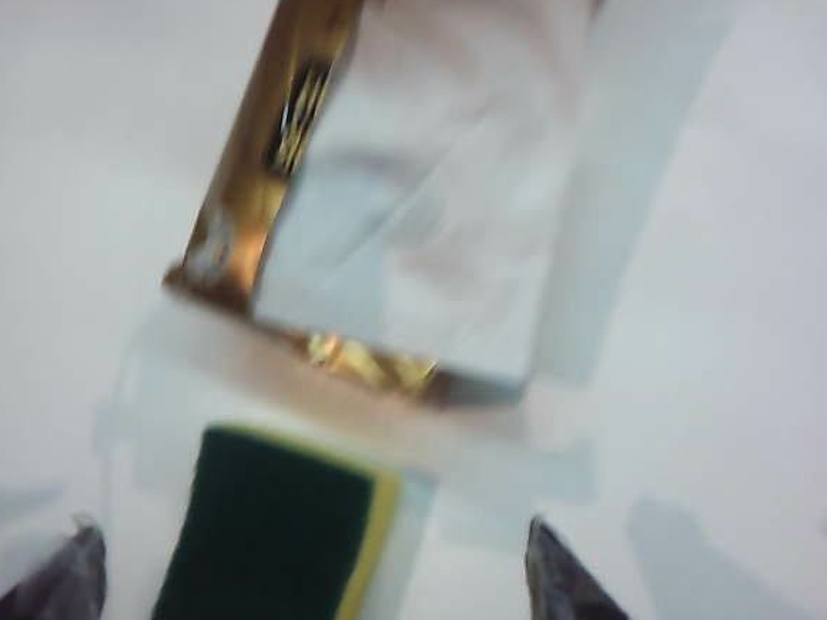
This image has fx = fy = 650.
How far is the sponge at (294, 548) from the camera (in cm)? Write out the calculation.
True span: about 7.0 cm
Endpoints: (186, 518), (373, 570)
Span in the image = sqrt((373 - 186)^2 + (570 - 518)^2) = 194 px
Depth = focal length * true span / span in the image = 650 * 7.0 / 194 = 23.5 cm
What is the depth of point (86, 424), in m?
0.30
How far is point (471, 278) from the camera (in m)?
0.19
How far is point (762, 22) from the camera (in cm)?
21.8
